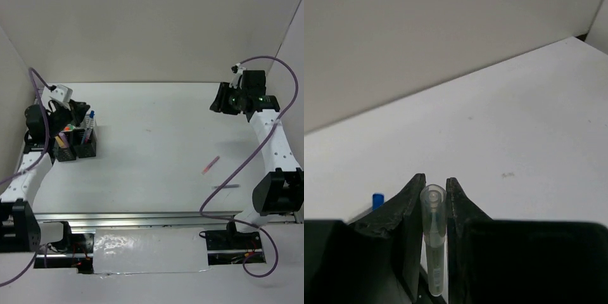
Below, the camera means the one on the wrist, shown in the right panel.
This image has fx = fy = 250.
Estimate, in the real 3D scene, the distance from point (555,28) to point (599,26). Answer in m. 0.176 m
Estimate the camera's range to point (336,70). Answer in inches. 18.5 in
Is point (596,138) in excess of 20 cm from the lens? yes
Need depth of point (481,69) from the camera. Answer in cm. 70.7 cm
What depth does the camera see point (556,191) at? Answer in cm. 47.1 cm
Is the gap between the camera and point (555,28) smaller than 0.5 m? no
